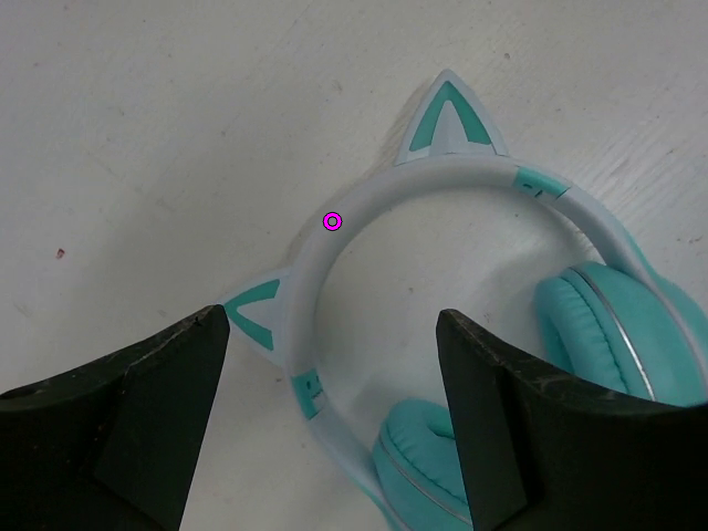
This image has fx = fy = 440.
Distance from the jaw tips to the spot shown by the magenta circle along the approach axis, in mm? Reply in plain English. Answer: 93 millimeters more.
